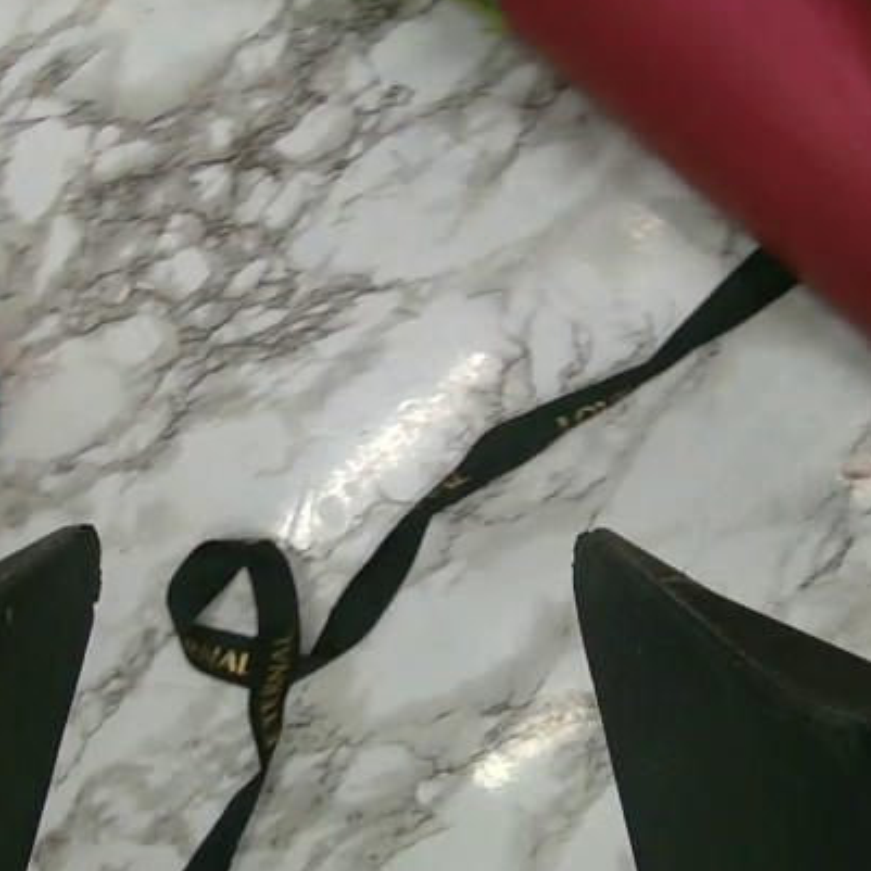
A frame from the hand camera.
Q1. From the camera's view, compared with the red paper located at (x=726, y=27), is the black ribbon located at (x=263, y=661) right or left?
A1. Left.

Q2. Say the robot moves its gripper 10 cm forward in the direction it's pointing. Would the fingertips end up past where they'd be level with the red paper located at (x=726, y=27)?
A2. No.

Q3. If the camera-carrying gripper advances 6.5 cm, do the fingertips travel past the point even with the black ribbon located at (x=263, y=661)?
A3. No.

